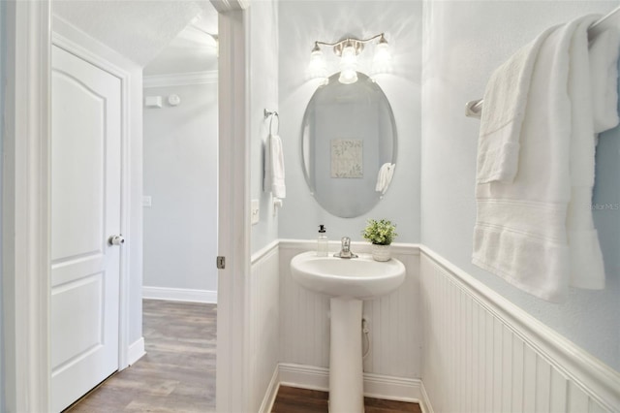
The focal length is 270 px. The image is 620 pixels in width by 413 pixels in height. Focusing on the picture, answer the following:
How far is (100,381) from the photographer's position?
1730 millimetres

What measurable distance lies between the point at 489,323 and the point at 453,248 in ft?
1.17

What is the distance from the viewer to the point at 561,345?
0.56m

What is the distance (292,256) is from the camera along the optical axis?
1.79m

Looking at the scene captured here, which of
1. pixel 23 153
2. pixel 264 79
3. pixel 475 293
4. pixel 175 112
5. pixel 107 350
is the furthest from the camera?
pixel 175 112

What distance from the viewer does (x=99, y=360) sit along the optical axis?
1.72 meters

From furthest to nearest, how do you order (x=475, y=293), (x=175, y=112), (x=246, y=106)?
(x=175, y=112) > (x=246, y=106) > (x=475, y=293)

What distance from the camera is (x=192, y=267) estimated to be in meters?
3.10

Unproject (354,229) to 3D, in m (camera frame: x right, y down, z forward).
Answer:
(0.28, 0.15, 1.76)

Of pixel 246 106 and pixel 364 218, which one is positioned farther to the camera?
pixel 364 218

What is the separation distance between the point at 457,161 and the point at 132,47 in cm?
209

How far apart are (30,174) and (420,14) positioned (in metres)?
2.02

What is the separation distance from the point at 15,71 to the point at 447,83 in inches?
55.2

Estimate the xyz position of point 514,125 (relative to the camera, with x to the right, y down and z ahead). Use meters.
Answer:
(0.39, -0.16, 0.53)

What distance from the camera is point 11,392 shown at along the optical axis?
1.27 feet

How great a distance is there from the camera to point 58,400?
1468 mm

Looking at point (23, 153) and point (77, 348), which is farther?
point (77, 348)

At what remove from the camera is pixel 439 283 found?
52.1 inches

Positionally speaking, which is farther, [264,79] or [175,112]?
[175,112]

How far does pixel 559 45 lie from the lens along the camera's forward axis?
0.46 meters

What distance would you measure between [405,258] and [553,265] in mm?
1299

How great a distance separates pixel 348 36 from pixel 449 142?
3.39 ft

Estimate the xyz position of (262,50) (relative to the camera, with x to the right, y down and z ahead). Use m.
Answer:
(-0.25, -0.82, 1.45)
